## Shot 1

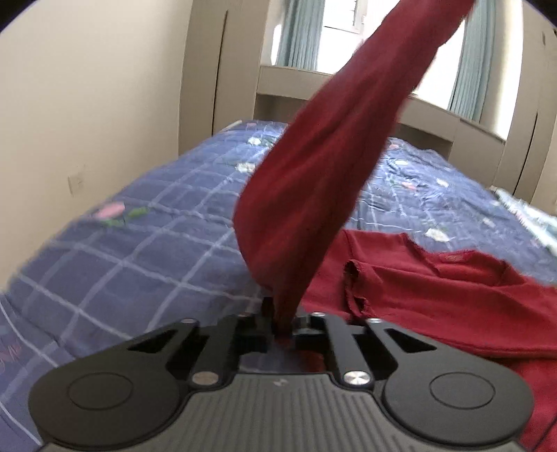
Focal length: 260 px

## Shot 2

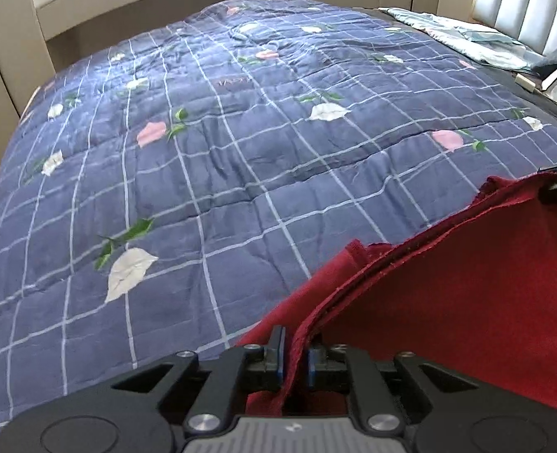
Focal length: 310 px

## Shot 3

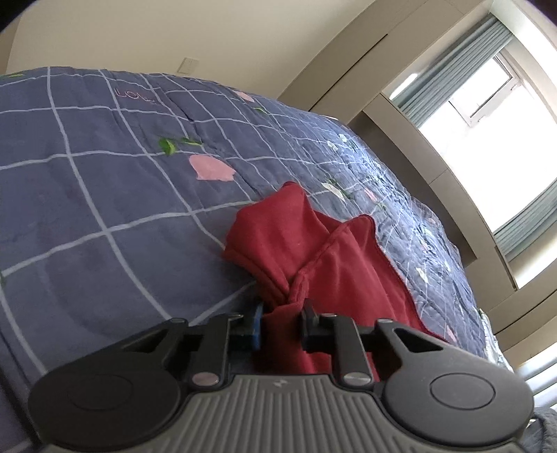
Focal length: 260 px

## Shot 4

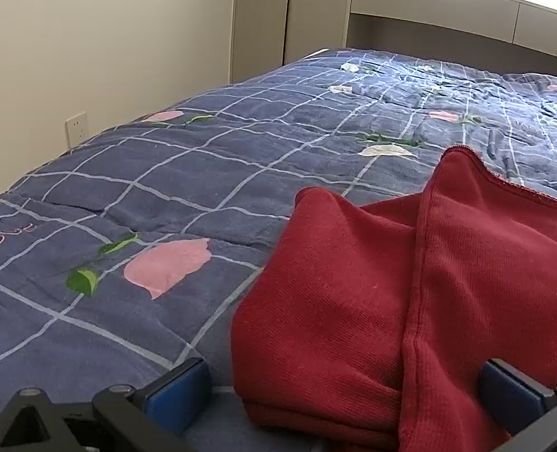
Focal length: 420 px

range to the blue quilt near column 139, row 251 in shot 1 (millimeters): 245
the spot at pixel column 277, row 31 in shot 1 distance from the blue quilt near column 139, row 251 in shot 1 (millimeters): 2010
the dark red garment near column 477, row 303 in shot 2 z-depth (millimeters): 169
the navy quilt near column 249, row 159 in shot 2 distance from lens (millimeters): 309
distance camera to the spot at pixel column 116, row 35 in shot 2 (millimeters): 1259
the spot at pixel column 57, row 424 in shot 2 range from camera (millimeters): 45
